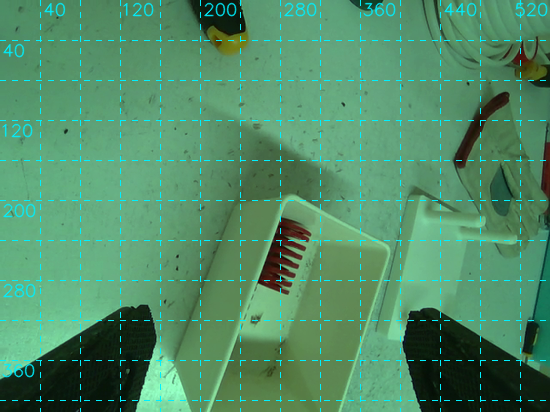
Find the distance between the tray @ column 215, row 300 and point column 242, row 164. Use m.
0.103 m
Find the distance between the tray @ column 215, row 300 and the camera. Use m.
0.218 m
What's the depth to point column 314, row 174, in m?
0.299 m
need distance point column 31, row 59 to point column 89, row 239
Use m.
0.104 m
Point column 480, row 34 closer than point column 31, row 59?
no
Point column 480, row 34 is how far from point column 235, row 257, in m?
0.363 m
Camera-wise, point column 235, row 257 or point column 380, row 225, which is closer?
point column 235, row 257
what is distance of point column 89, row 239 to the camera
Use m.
0.203 m
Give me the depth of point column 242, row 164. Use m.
0.257 m
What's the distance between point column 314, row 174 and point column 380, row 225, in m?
0.106 m
